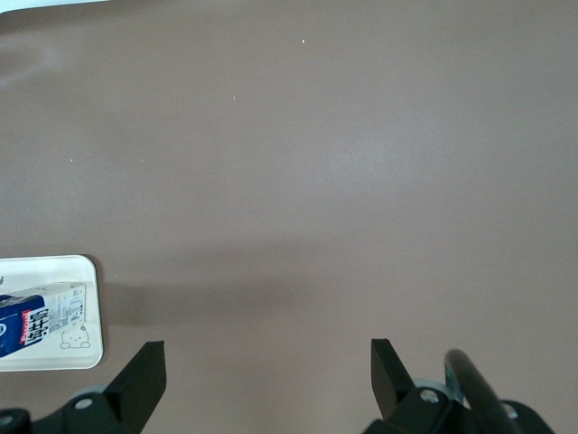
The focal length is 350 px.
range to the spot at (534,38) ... 58.1 cm
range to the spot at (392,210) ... 61.5 cm
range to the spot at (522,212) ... 60.1 cm
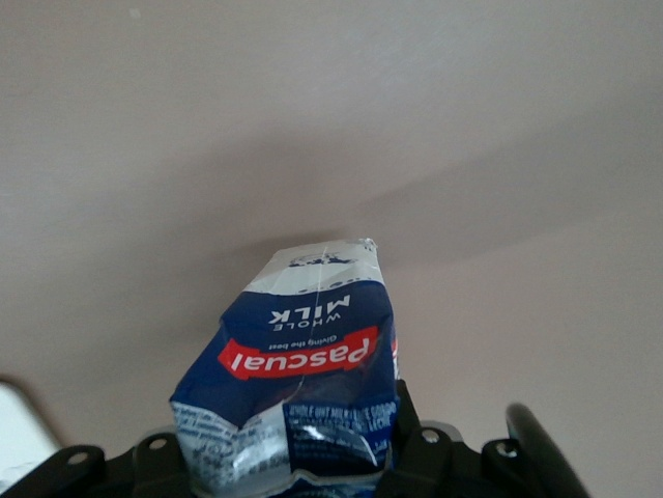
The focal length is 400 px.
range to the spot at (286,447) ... 11.7 cm
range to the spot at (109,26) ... 32.1 cm
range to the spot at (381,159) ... 35.7 cm
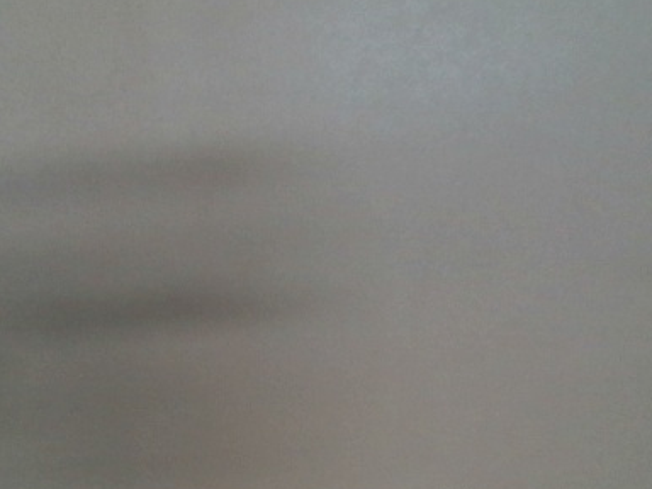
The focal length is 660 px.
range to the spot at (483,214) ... 50.6 cm
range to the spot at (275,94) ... 48.3 cm
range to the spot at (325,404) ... 53.6 cm
